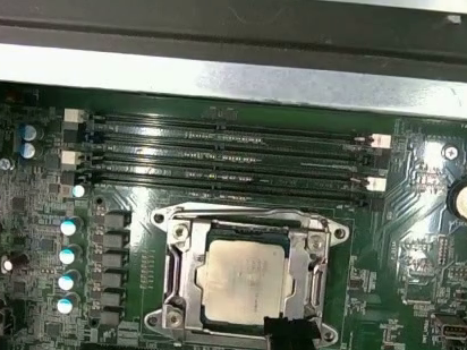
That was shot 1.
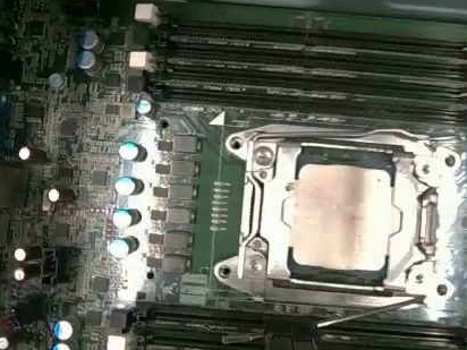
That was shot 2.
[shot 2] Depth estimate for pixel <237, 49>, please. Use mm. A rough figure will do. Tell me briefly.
Depth: 200 millimetres.

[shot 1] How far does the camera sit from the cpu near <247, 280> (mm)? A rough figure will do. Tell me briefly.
Around 232 millimetres.

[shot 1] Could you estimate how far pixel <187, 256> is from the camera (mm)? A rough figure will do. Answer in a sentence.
I'd estimate 235 millimetres.

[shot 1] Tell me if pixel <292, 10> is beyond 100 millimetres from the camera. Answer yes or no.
no

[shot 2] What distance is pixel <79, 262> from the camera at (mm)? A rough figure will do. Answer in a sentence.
It's roughly 203 millimetres from the lens.

